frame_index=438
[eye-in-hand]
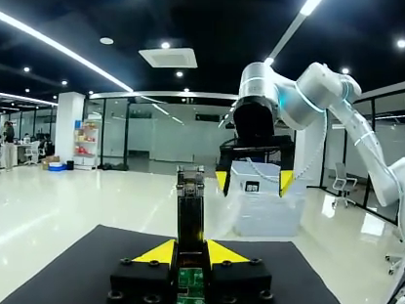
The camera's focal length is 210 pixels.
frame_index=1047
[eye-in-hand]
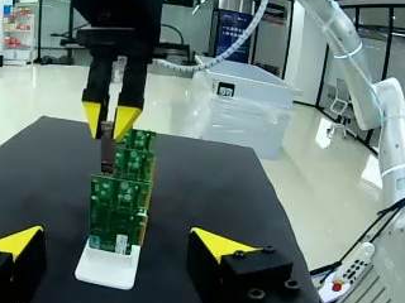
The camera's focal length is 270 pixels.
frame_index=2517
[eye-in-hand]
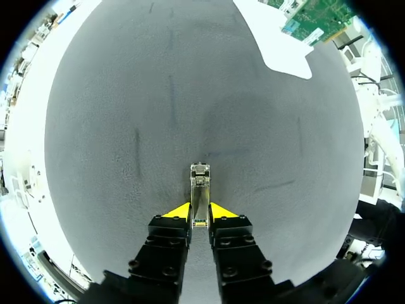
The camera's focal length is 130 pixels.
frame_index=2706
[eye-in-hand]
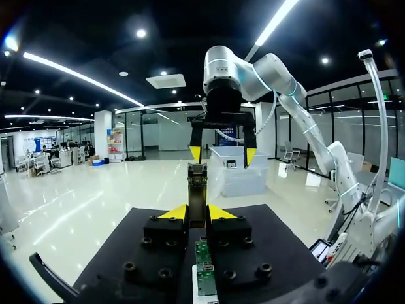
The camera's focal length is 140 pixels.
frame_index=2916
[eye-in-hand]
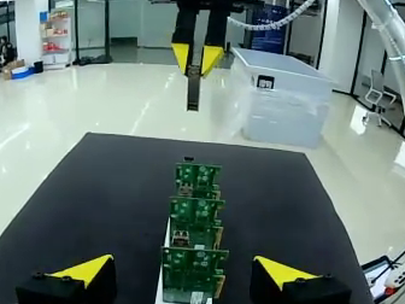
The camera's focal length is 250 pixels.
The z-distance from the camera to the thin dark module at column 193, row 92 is 0.29 meters.
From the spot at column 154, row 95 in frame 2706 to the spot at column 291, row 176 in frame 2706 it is 5.25 meters.
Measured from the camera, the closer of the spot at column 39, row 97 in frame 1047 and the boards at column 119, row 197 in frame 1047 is the boards at column 119, row 197 in frame 1047.
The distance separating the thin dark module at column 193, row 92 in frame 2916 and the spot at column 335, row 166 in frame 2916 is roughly 2.36 meters.
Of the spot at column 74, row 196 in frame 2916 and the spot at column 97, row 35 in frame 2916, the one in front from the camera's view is the spot at column 74, row 196 in frame 2916.
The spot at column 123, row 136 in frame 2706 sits 5.34 meters from the camera.
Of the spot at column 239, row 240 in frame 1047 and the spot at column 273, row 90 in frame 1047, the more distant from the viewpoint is the spot at column 273, row 90 in frame 1047.
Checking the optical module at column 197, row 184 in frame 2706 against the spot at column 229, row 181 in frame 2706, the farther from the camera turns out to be the spot at column 229, row 181 in frame 2706.
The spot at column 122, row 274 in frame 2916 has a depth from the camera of 0.34 meters.
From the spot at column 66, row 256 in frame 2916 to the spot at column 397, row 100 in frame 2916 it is 5.65 meters.
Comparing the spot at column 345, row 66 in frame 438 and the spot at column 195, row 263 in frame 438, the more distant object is the spot at column 345, row 66 in frame 438.
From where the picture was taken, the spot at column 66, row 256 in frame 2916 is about 0.35 meters away.
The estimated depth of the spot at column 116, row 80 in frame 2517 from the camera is 0.10 meters.
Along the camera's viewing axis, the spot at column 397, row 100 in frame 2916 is 3.95 meters out.
